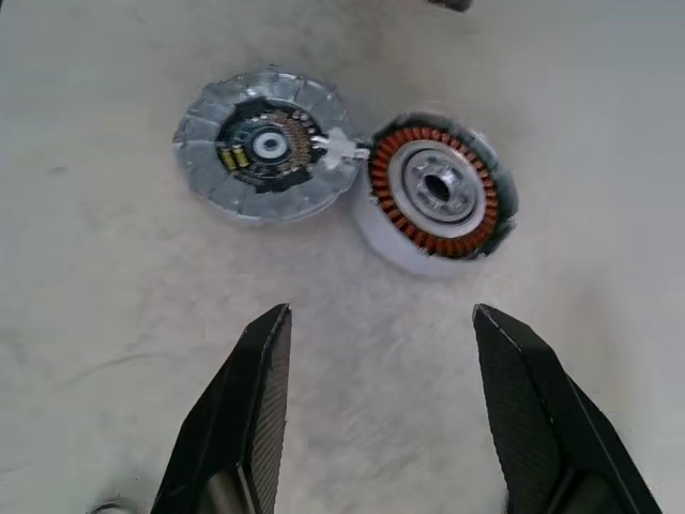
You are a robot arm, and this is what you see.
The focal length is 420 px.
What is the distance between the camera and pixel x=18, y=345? Depth: 146 mm.
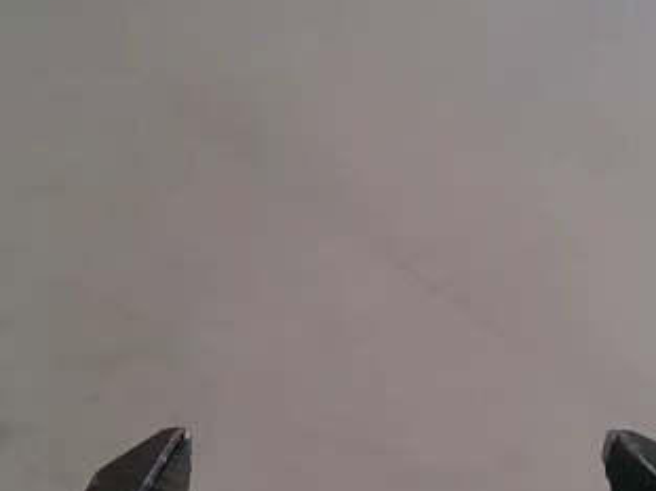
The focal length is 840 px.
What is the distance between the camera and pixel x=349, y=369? Depth: 216 mm.
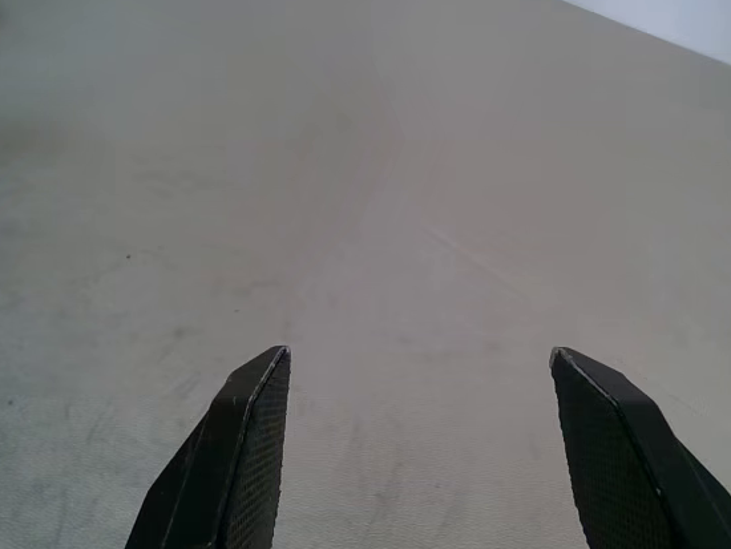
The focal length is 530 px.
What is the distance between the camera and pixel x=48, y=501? Depth: 145 mm.
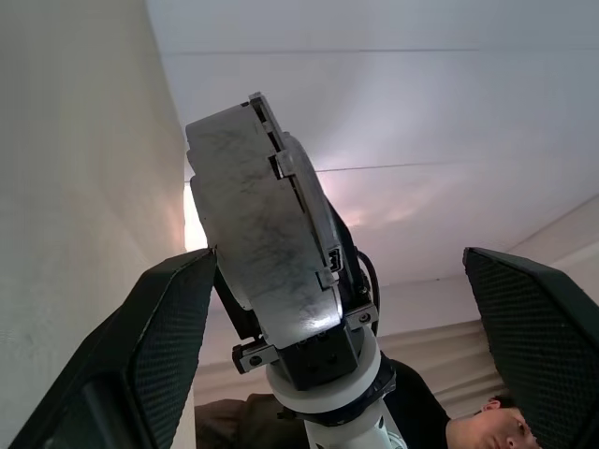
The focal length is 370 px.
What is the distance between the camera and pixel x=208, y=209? Depth: 112 mm.
